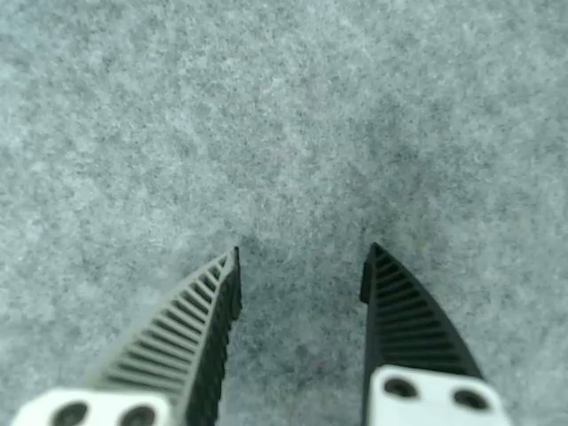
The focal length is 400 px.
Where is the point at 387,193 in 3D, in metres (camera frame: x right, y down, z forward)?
(0.033, -0.008, 0.125)

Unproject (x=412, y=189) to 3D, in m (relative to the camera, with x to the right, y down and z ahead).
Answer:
(0.041, -0.009, 0.127)

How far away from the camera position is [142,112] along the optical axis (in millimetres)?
110

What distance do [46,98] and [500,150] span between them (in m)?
0.136

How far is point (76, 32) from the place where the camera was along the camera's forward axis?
0.105m

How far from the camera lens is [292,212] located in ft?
0.394

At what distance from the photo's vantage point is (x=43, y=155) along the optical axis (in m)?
0.106

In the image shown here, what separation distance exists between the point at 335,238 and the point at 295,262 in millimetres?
15

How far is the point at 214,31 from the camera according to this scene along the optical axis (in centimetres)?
11.2

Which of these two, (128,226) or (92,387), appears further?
(128,226)

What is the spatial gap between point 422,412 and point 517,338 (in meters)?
0.089

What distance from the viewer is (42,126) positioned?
0.106 meters

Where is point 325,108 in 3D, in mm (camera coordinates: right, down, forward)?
(13, -32, 119)

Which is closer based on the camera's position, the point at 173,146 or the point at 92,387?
the point at 92,387

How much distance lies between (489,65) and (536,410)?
121mm

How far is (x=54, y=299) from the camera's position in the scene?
11.0cm

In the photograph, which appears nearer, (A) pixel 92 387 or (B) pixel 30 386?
(A) pixel 92 387

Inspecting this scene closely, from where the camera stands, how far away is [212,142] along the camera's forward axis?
114mm

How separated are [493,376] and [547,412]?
28 millimetres

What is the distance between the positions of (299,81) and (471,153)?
0.061 meters

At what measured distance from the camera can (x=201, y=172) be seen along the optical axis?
0.375 feet
